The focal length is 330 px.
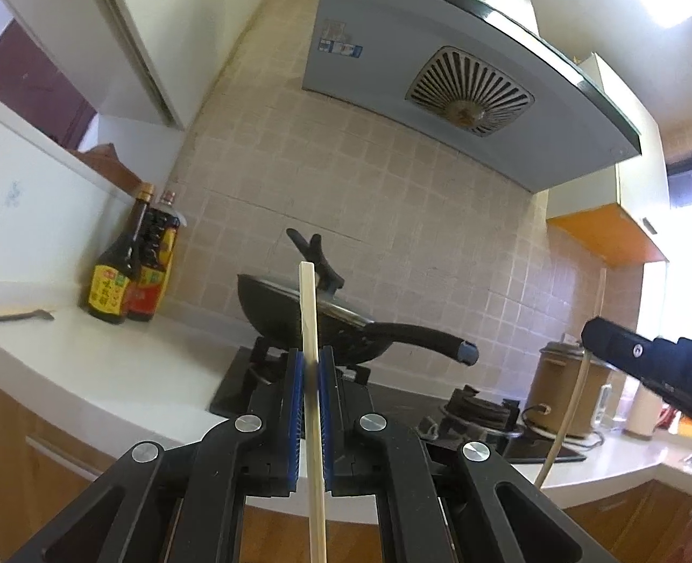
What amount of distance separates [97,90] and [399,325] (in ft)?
2.968

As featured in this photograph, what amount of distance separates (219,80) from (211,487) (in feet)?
3.557

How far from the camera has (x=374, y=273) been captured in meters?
0.925

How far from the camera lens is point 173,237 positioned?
703mm

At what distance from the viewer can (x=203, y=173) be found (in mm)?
823

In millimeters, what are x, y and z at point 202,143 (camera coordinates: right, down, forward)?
(-403, -397, 822)

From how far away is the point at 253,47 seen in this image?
856 mm

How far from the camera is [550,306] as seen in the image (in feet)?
3.549

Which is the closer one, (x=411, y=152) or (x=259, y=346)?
(x=259, y=346)

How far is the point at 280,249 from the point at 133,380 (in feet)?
1.924

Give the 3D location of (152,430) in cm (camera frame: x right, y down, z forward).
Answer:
(-17.5, 13.9, 24.4)

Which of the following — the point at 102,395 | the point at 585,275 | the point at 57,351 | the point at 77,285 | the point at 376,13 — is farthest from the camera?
the point at 585,275

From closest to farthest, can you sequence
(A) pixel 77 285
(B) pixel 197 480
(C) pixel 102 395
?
(B) pixel 197 480 → (C) pixel 102 395 → (A) pixel 77 285

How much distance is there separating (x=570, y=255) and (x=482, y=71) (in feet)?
2.756

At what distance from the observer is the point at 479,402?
689 millimetres

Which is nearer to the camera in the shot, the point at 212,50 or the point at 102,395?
the point at 102,395

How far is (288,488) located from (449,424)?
0.619 meters

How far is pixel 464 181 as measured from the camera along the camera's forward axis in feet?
3.288

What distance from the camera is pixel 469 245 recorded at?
3.279ft

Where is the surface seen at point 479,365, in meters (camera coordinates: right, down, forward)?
(0.439, 0.270, 0.999)

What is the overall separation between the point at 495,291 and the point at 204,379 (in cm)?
91.6

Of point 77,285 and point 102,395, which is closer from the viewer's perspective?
point 102,395

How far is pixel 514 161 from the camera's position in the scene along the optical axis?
3.162 ft
